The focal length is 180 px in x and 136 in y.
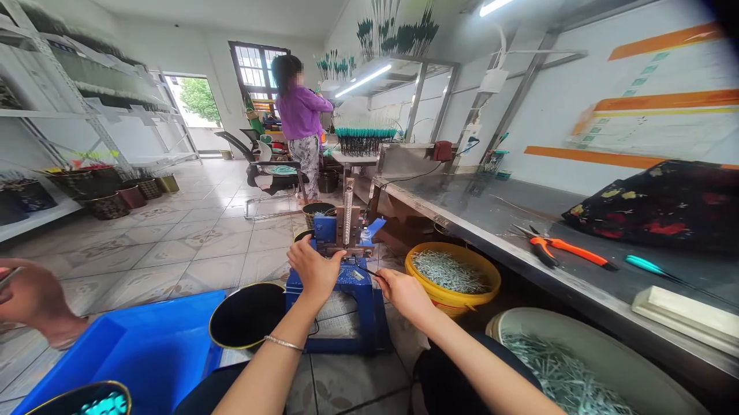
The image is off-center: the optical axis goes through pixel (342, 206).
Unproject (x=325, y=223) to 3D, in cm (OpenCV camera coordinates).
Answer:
(-3.6, 5.0, 40.0)

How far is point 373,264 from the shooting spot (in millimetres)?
1171

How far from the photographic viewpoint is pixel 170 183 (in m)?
2.451

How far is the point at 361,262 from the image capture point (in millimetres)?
518

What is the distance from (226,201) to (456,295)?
2.448 meters

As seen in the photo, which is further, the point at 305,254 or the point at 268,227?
the point at 268,227

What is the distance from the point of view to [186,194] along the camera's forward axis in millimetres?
2428

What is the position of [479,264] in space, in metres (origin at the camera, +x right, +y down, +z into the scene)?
(0.558, 0.320, 0.748)

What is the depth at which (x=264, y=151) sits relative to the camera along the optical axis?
1.519 meters

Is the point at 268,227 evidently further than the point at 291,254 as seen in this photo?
Yes

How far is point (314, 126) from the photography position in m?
1.574

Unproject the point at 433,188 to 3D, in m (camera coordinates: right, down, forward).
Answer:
(0.517, -0.132, 1.041)

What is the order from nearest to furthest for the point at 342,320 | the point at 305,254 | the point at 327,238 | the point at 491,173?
the point at 305,254
the point at 327,238
the point at 342,320
the point at 491,173

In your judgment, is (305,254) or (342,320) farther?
(342,320)

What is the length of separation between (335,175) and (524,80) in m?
1.708

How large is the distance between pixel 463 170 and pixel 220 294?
1.468 metres

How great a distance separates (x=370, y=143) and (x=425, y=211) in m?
0.936

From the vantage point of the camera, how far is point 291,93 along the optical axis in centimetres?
135.4

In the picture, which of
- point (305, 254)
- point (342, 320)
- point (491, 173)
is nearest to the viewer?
point (305, 254)

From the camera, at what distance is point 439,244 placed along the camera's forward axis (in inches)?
31.50

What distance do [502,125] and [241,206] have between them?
2.233 metres

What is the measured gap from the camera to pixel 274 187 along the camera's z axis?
162.0 cm

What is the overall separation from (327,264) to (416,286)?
156 millimetres
